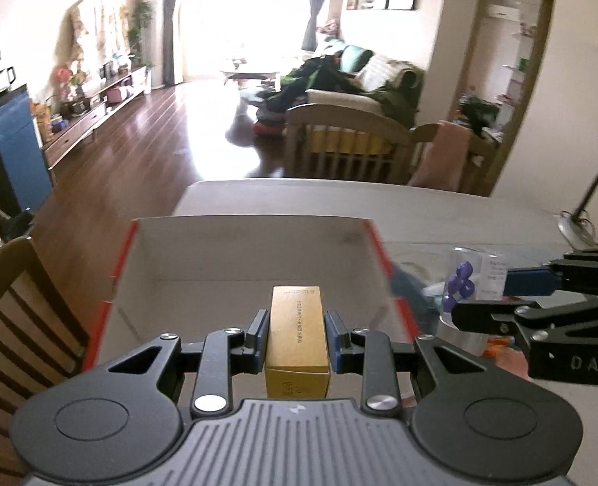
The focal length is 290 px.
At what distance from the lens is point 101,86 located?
229.7 centimetres

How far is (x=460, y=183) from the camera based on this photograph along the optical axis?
3.788 feet

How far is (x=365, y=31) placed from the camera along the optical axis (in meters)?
2.661

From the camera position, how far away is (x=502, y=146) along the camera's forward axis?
86.72 inches

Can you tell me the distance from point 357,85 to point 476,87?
321.6 centimetres

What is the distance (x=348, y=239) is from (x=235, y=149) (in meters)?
2.154

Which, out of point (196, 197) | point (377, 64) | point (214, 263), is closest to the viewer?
point (214, 263)

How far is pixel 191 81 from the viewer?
3.920 m

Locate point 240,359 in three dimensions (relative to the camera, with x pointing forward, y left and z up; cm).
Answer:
(10.4, 2.2, -4.4)

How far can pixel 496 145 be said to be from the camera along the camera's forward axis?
247.1 centimetres

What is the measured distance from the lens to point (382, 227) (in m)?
0.500

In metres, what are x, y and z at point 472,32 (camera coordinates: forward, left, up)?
(1.448, -1.260, 1.539)

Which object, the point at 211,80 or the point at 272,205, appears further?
the point at 211,80

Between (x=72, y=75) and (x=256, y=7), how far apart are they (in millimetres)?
2793

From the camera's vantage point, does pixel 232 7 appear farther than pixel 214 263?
Yes

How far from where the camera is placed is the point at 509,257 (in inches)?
19.21

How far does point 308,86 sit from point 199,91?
237.6cm

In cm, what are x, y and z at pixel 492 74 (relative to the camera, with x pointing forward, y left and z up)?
(326.2, -298.1, 261.1)

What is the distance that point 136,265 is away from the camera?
0.289 meters

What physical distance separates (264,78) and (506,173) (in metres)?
2.523

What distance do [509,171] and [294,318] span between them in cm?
146.1

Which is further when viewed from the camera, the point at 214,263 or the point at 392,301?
the point at 214,263

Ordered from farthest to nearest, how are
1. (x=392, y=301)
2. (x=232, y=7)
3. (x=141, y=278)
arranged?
(x=232, y=7) > (x=141, y=278) > (x=392, y=301)
